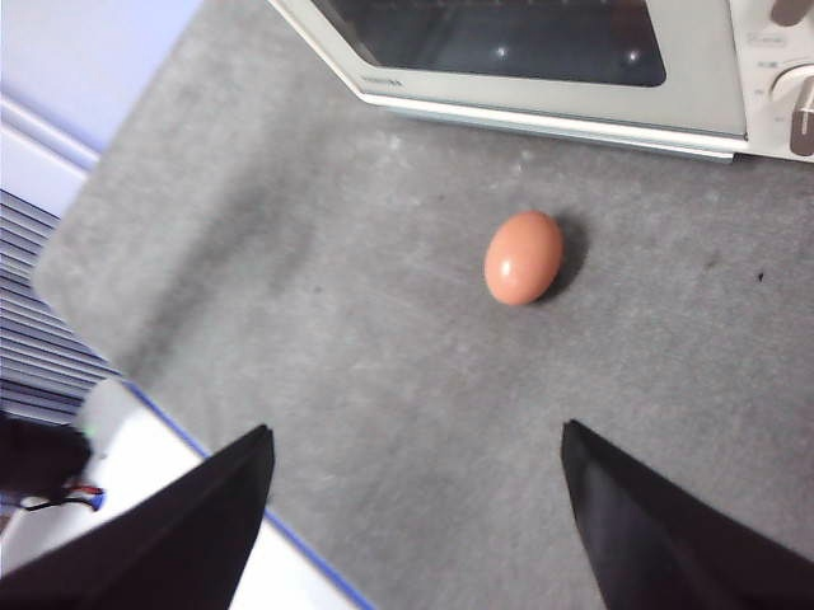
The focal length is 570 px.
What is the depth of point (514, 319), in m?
0.358
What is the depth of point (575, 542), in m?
0.292
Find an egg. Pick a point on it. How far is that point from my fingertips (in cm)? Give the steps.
Where the fingertips would meet: at (421, 440), depth ≈ 12.3 cm
Egg: at (524, 254), depth ≈ 33.1 cm
Ahead = object depth - fingertip depth = 33.1 - 12.3 = 20.8 cm
Right of the fingertips ≈ 6.1 cm
Down from the fingertips ≈ -5.8 cm
Total distance = sqrt(ahead^2 + right^2 + down^2) = sqrt(20.8^2 + 6.1^2 + (-5.8)^2) = 22.4 cm
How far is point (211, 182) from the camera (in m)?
0.598
